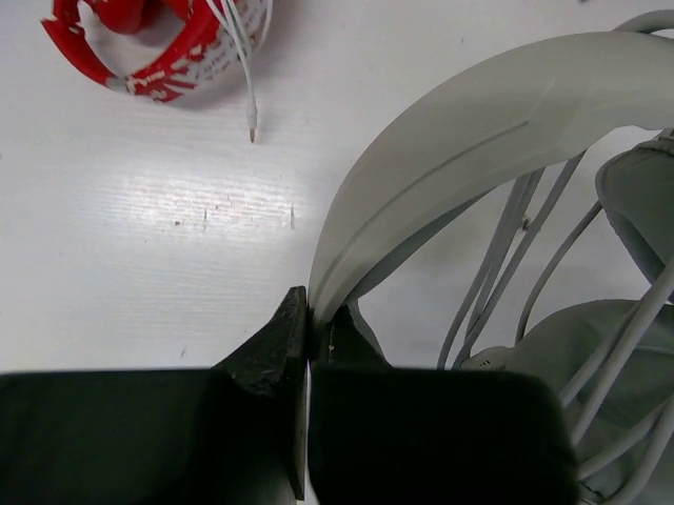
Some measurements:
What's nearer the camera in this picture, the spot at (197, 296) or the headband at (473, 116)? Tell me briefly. The nearer one is the headband at (473, 116).
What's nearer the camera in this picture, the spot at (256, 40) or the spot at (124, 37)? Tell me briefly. The nearer one is the spot at (256, 40).
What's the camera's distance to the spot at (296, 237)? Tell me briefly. Roughly 0.308 meters.
